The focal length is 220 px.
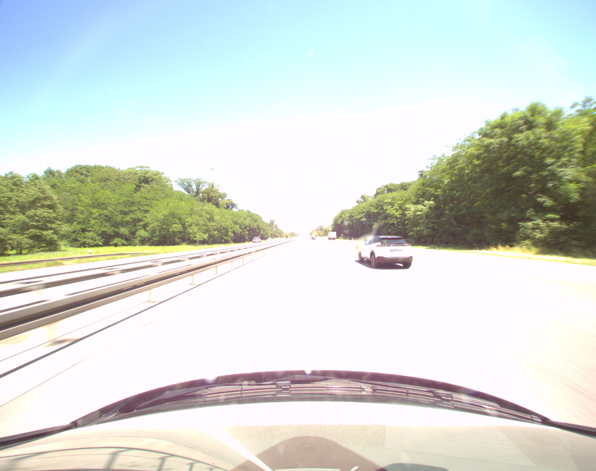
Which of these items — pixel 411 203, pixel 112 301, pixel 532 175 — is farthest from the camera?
pixel 411 203

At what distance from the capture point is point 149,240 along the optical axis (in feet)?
226

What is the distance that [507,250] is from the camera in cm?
1875

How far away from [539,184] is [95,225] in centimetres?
8136

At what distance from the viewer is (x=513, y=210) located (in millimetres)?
19478

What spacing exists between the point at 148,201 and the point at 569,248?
8162cm

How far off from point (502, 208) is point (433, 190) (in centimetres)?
1371

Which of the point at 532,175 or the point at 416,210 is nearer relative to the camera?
the point at 532,175

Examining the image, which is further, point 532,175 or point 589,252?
point 532,175

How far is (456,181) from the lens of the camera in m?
28.6

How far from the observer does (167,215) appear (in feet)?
192

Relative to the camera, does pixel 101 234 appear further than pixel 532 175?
Yes

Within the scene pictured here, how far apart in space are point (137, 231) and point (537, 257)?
7493 cm

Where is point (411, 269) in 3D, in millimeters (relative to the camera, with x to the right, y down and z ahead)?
(4911, 1553, 10057)

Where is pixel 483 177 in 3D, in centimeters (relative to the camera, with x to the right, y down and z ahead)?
(1964, -607, 2417)

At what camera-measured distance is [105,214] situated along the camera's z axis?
57699mm

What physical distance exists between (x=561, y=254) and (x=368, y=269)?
50.6 feet

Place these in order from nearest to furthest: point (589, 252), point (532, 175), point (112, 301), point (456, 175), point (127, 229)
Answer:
point (112, 301)
point (589, 252)
point (532, 175)
point (456, 175)
point (127, 229)

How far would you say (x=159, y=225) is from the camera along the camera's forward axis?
187 ft

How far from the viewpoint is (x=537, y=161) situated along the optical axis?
18.8 meters

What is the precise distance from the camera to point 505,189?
69.3 feet

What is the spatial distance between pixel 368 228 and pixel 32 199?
74.5m

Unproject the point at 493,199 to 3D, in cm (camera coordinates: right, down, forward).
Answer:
(1804, -322, 2101)
